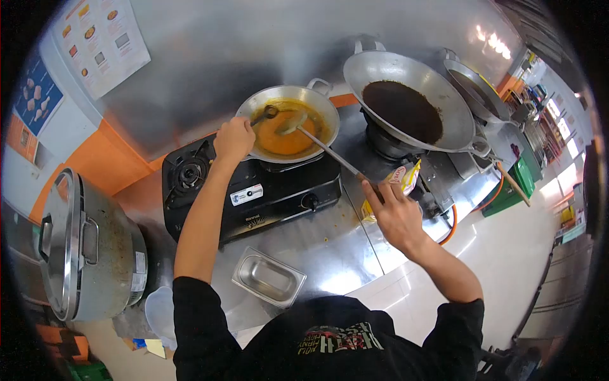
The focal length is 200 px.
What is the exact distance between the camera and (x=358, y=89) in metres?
0.591

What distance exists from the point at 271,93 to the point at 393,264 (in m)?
0.685

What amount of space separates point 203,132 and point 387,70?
0.821 m

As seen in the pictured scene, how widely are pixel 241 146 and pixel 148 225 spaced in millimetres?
628

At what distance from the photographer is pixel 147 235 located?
0.598 m

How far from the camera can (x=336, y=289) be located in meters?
0.517

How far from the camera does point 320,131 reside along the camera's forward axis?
55.5 centimetres

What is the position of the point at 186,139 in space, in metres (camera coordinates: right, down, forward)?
(-0.517, -0.225, 0.740)

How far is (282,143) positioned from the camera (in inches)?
20.37

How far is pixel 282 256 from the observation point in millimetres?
567

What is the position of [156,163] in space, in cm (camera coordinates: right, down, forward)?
(-67.2, -12.3, 70.6)

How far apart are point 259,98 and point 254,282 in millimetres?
564

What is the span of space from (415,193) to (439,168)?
19.1 cm

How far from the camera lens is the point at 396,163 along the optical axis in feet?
2.402

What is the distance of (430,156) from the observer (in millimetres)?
691

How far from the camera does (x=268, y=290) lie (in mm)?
499

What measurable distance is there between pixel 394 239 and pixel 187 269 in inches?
13.37

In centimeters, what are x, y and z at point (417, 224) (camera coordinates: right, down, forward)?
(18.8, 5.7, 27.7)
